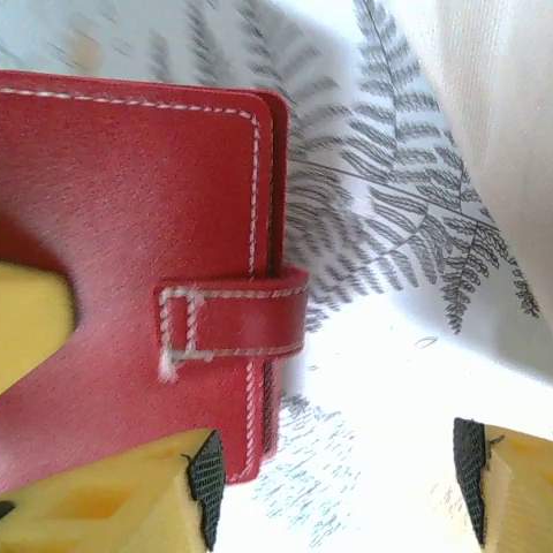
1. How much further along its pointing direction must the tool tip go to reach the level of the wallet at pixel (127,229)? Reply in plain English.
The approach-axis offset between the TCP and the wallet at pixel (127,229) is 2.4 centimetres.
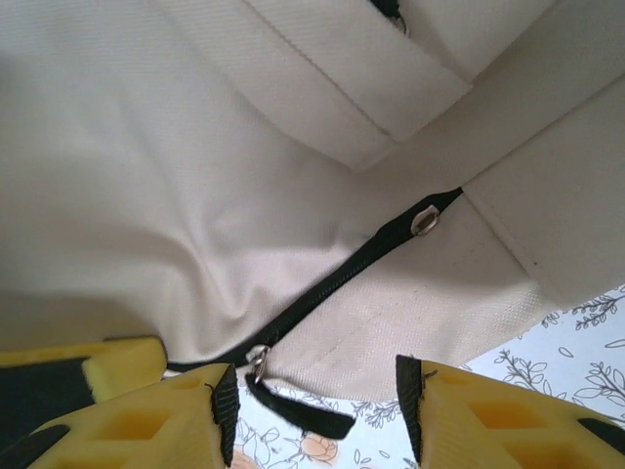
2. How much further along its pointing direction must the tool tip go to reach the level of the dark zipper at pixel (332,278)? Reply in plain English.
The approach-axis offset between the TCP and the dark zipper at pixel (332,278) is 4.9 centimetres.
